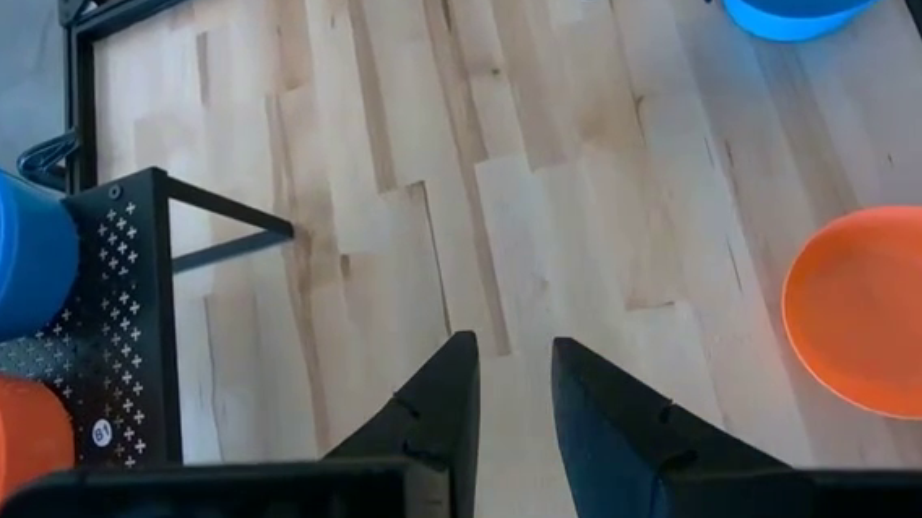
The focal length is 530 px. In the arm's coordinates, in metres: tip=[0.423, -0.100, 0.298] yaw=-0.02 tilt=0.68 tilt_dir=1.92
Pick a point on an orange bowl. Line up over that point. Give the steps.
Orange bowl: pixel (883, 296)
Going straight down, the gripper lands at: (600, 398)
Offset right in the image ≈ 0.181 m
Offset up in the image ≈ 0.061 m
Image right, in the arm's axes = (cos(yaw), sin(yaw)) = (cos(-0.02), sin(-0.02)) = (1.000, -0.020)
Image up, in the arm's axes = (-sin(yaw), cos(yaw)) = (0.020, 1.000)
Move = offset right * image right + offset up * image up = 0.181 * (1.000, -0.020) + 0.061 * (0.020, 1.000) = (0.182, 0.057) m
Target = tip + move = (0.423, -0.100) + (0.182, 0.057) = (0.605, -0.043) m
Length of the move = sqrt(0.182^2 + 0.057^2) = 0.191 m
Already lined up (within 0.02 m)? 0.191 >= 0.02, so no
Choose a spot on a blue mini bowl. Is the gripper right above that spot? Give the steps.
Blue mini bowl: pixel (789, 4)
Going straight down, the gripper lands at: (600, 398)
Offset right in the image ≈ 0.141 m
Offset up in the image ≈ 0.247 m
Image right, in the arm's axes = (cos(yaw), sin(yaw)) = (cos(-0.02), sin(-0.02)) = (1.000, -0.020)
Image up, in the arm's axes = (-sin(yaw), cos(yaw)) = (0.020, 1.000)
Move = offset right * image right + offset up * image up = 0.141 * (1.000, -0.020) + 0.247 * (0.020, 1.000) = (0.146, 0.244) m
Target = tip + move = (0.423, -0.100) + (0.146, 0.244) = (0.569, 0.144) m
Length of the move = sqrt(0.146^2 + 0.244^2) = 0.284 m
Lined up (within 0.02 m)? 0.284 >= 0.02, so no
